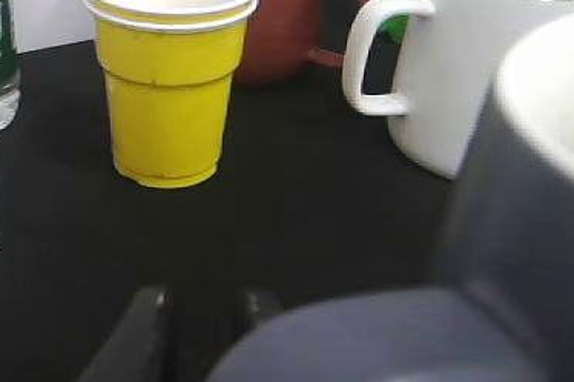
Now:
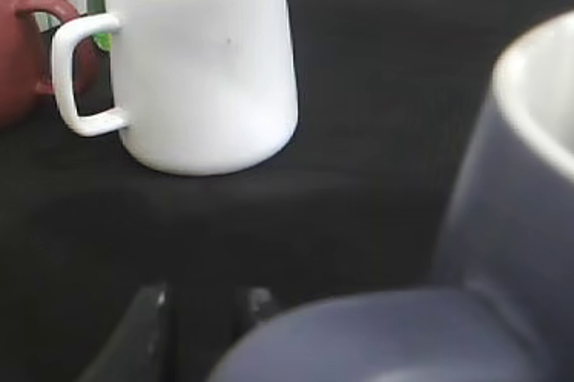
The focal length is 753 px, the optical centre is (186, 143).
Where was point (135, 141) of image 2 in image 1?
[405, 131]
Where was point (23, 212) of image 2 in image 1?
[284, 171]
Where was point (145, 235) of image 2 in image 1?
[408, 229]
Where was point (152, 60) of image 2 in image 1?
[458, 55]
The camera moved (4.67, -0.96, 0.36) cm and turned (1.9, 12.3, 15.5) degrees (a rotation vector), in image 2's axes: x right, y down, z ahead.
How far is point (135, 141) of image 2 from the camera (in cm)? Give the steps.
In image 1: (405, 131)
Lens distortion: small
With the camera's turn undone = (405, 131) rotated by (-1.9, -12.3, -15.5) degrees = (232, 121)
Parallax in x = 232 − 135 = 97 px
Pixels from centre = 232 − 186 = 46 px
Depth = (focal length × move right − pixels from centre × move ahead) / parallax = (753 × 4.67 − 46 × 0.36) / 97 = (3516.51 − 16.56) / 97 = 3499.95 / 97 = 36.1 cm
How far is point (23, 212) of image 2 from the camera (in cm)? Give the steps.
In image 1: (284, 171)
Lens distortion: small
With the camera's turn undone = (284, 171) rotated by (-1.9, -12.3, -15.5) degrees = (131, 190)
Parallax in x = 131 − 23 = 108 px
Pixels from centre = 131 − 186 = -55 px
Depth = (focal length × move right − pixels from centre × move ahead) / parallax = (753 × 4.67 − (-55) × 0.36) / 108 = (3516.51 − (-19.8)) / 108 = 3536.31 / 108 = 32.7 cm
